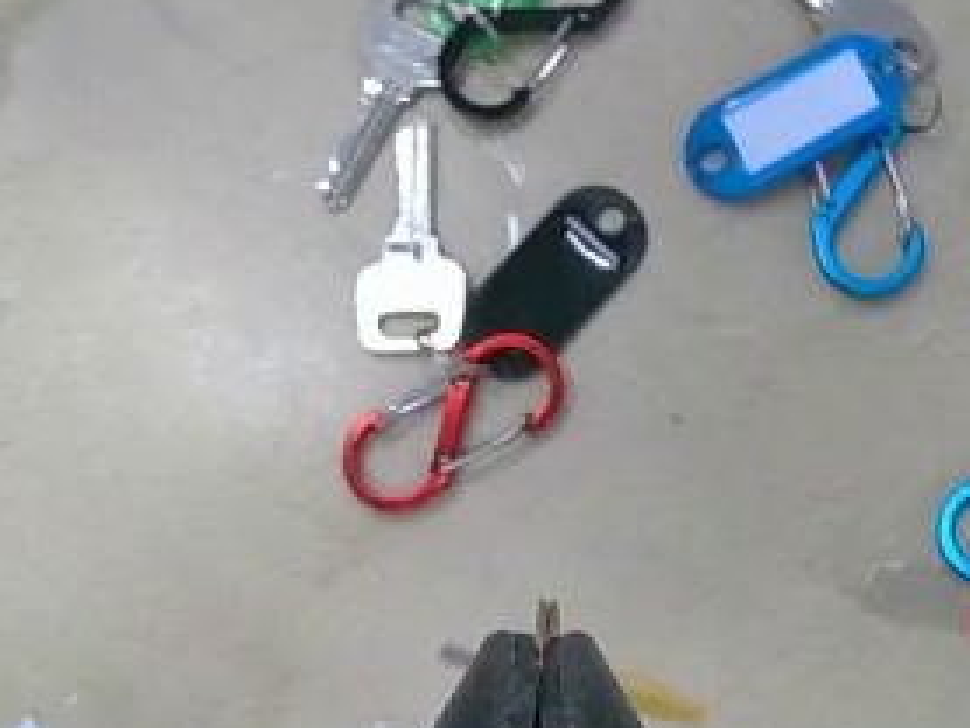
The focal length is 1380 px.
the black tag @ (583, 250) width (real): 0.9 inches
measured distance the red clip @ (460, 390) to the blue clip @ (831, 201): 3.4 inches
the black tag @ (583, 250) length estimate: 1.5 inches
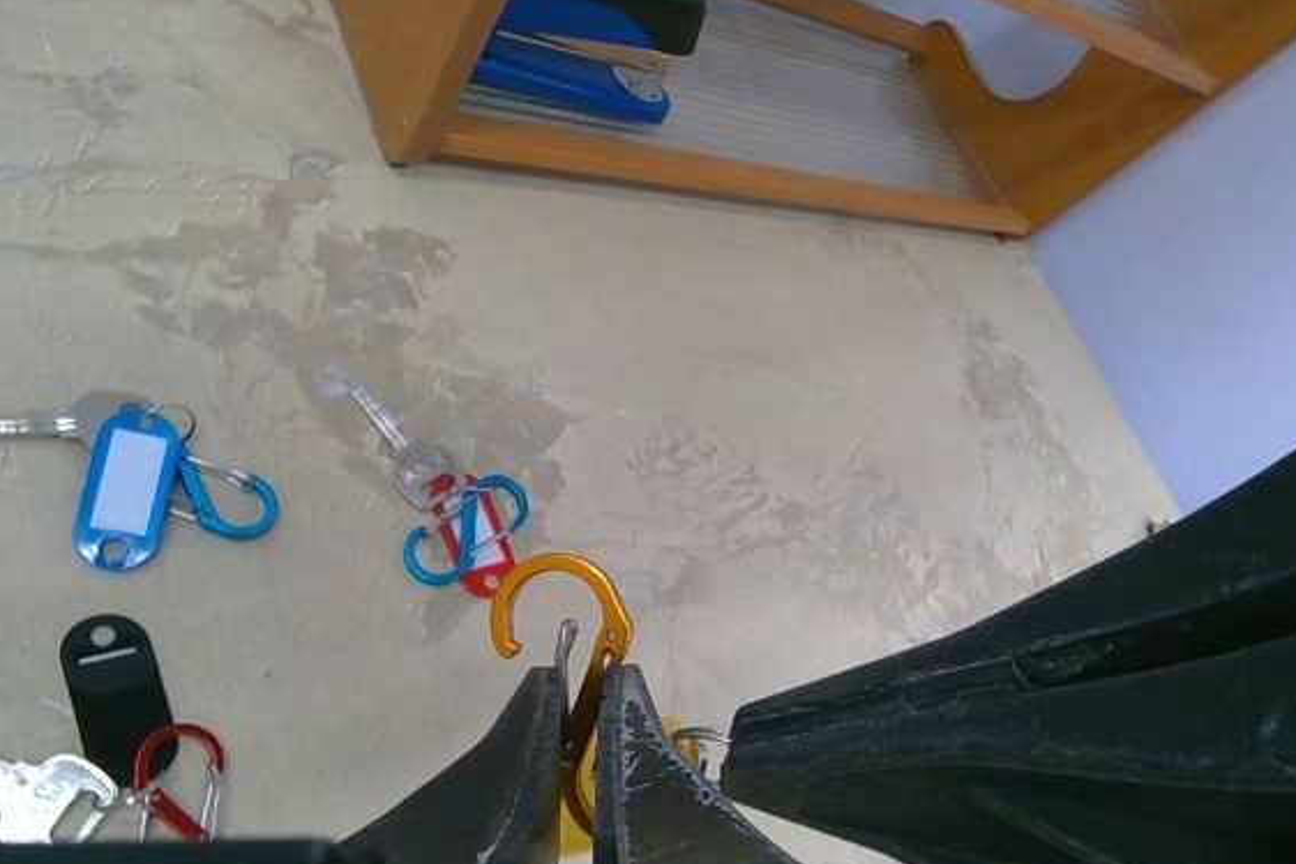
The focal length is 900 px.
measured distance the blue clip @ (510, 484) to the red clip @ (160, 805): 6.0 inches
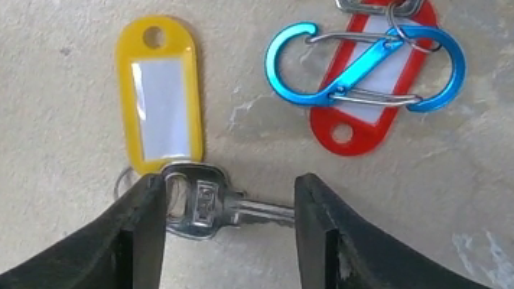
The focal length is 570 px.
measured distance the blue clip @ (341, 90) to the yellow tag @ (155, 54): 2.0 inches
